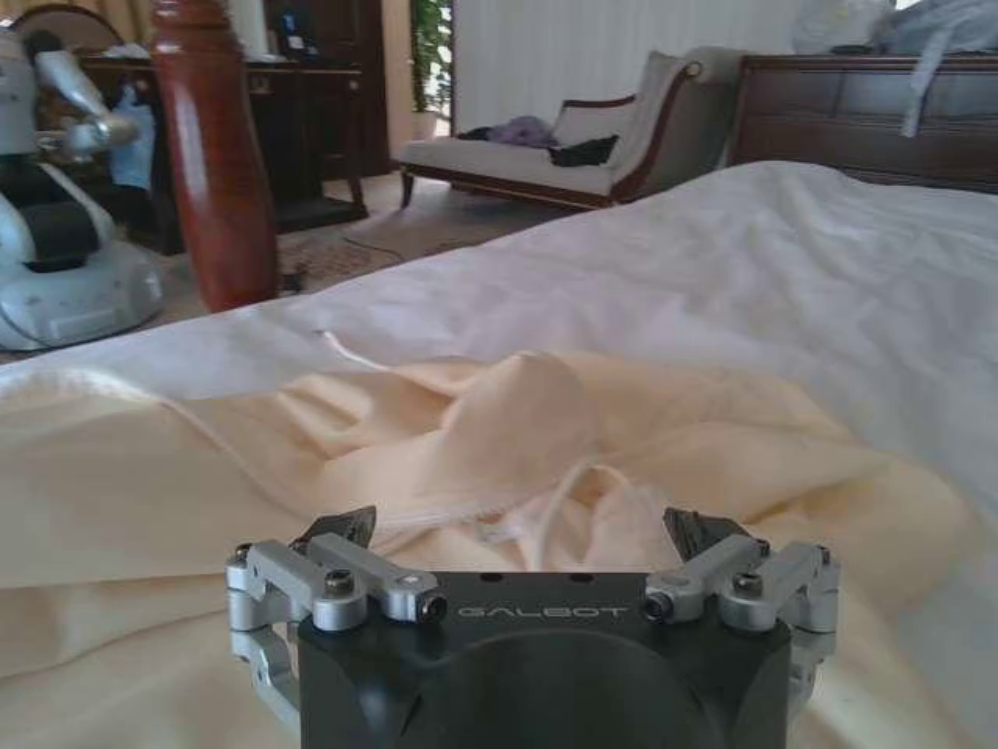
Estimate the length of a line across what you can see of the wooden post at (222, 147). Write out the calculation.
Physical size ≈ 8.8 cm
Edges: (172, 158), (256, 141)
Apparent size = √((256 − 172)² + (158 − 141)²) = 86 px
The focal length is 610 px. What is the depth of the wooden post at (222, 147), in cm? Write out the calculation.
Depth = focal length × physical size ÷ apparent size = 610 × 8.8 ÷ 86 = 62.4 cm
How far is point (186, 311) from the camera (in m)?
2.17
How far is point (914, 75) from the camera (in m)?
2.17
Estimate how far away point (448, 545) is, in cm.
27.0
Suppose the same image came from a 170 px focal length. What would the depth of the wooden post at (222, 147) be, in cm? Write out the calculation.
Depth = focal length × physical size ÷ apparent size = 170 × 8.8 ÷ 86 = 17.4 cm
